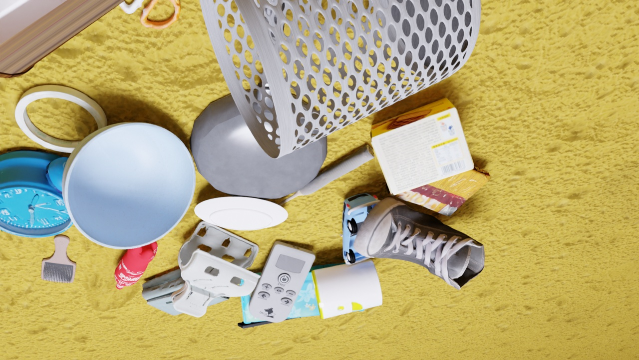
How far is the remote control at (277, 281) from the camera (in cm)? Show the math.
Edge pixels: (296, 247), (262, 320)
True span across the line of sight: about 14.0 cm
Apparent span = sqrt((296 - 262)^2 + (320 - 247)^2) = 81 px
Focal length: about 460 px
Distance from the camera = focal length * true span / apparent span = 460 * 14.0 / 81 = 79.5 cm
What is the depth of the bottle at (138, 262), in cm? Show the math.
Edge pixels: (152, 243), (120, 289)
True span across the line of sight: about 9.0 cm
Apparent span = sqrt((152 - 120)^2 + (289 - 243)^2) = 56 px
Distance from the camera = focal length * true span / apparent span = 460 * 9.0 / 56 = 73.9 cm
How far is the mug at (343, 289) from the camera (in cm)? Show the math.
Edge pixels: (315, 294), (379, 280)
True span across the line of sight: about 11.1 cm
Apparent span = sqrt((379 - 315)^2 + (294 - 280)^2) = 66 px
Distance from the camera = focal length * true span / apparent span = 460 * 11.1 / 66 = 77.4 cm
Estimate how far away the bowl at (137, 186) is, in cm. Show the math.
Edge pixels: (62, 182), (195, 182)
True span across the line of sight: about 15.9 cm
Apparent span = 195 - 62 = 133 px
Distance from the camera = focal length * true span / apparent span = 460 * 15.9 / 133 = 55.0 cm
